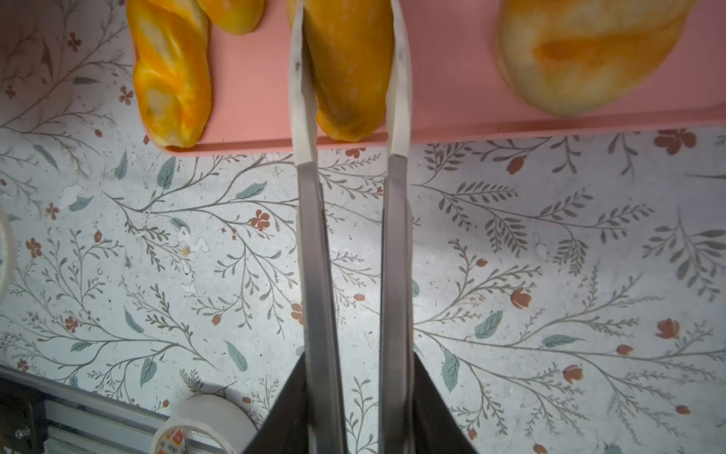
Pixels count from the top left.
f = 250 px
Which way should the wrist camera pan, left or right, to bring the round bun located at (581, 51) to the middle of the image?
Right.

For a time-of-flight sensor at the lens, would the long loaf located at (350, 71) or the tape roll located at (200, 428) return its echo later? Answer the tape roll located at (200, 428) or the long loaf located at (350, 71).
The tape roll.

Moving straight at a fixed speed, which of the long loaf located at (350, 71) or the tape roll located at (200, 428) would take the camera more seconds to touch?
The tape roll.

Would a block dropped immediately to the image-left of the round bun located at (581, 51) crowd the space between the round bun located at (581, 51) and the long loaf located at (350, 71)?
Yes.

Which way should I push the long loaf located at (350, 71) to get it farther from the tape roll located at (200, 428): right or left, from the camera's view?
Right.

